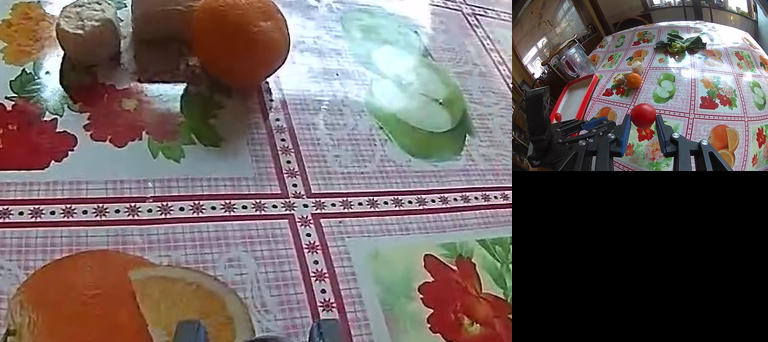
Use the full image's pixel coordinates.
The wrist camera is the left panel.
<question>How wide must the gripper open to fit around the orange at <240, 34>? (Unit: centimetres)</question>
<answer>3.5 cm</answer>
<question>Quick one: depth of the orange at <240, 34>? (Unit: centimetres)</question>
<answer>17.1 cm</answer>
